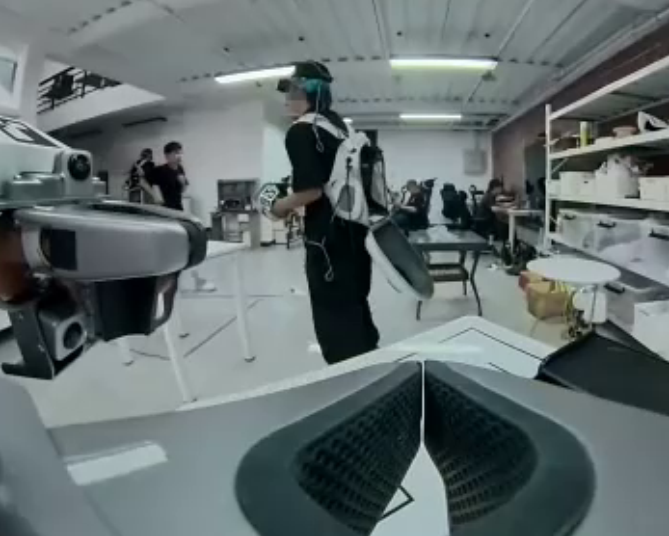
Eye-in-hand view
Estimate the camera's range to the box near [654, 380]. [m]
~0.22m.
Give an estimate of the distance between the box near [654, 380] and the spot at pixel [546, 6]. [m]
~3.38m.
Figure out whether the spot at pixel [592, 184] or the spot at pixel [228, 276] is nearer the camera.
The spot at pixel [592, 184].
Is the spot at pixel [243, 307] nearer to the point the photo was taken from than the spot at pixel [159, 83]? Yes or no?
Yes.
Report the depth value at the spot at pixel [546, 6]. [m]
~1.60m.
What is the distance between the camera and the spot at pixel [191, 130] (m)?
~5.40m.
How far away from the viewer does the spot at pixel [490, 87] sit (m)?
~3.81m.
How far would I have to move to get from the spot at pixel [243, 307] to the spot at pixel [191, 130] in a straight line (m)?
~5.07m.
